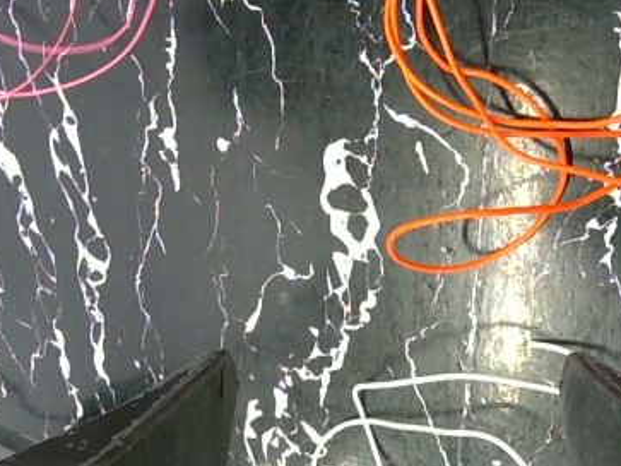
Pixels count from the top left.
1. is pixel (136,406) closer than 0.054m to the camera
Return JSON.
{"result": false}
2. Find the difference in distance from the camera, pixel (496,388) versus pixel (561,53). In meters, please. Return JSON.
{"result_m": 0.035}
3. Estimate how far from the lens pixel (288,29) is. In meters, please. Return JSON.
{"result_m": 0.248}
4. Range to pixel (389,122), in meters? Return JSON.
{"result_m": 0.229}
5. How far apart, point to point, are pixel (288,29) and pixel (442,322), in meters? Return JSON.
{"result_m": 0.118}
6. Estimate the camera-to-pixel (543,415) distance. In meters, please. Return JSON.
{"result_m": 0.215}
